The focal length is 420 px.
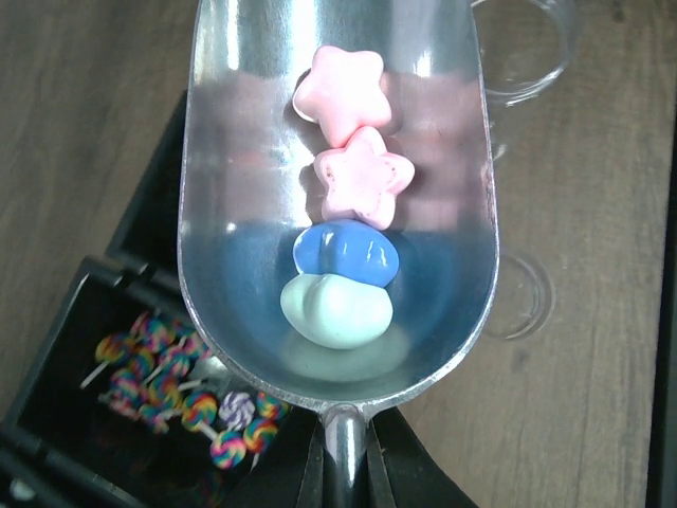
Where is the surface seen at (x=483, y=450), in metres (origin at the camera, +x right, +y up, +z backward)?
(0.098, -0.134, -0.286)

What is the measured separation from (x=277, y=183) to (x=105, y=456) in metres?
0.25

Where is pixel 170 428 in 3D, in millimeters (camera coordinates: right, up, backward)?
(-128, -127, -306)

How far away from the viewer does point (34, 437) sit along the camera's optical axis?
24.9 cm

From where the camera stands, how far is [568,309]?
0.29 m

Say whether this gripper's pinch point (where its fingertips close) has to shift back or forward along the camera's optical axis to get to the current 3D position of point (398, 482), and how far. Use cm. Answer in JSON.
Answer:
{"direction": "back", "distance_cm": 3.9}

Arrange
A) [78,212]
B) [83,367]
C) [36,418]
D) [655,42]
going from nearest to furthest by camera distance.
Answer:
[36,418], [83,367], [655,42], [78,212]

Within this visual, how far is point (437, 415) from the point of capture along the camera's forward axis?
0.29 m

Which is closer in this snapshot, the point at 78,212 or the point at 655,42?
the point at 655,42

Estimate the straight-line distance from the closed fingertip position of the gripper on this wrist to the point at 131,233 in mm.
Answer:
219

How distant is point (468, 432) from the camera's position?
0.29 metres

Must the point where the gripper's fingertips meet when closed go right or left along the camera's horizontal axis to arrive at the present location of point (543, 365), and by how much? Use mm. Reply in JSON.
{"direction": "right", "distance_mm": 140}

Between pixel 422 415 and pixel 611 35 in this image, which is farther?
pixel 611 35

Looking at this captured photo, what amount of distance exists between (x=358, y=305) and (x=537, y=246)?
9.92 inches

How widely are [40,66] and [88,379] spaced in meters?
0.30

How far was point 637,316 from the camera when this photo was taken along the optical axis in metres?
0.28

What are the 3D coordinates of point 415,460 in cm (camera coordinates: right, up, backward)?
(1.1, -3.0, -6.1)

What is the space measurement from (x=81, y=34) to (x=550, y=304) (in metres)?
0.47

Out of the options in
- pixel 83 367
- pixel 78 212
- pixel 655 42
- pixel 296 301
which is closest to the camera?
pixel 296 301

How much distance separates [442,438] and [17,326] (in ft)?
1.17

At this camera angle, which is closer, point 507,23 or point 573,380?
point 573,380

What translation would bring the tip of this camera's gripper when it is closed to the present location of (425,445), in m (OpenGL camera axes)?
(0.058, -0.098, -0.196)

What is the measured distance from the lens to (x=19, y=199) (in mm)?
365

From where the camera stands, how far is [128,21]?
37.5cm

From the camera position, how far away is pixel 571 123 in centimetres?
30.9

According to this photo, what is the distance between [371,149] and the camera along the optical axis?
0.341 feet

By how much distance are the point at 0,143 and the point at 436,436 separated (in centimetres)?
45.3
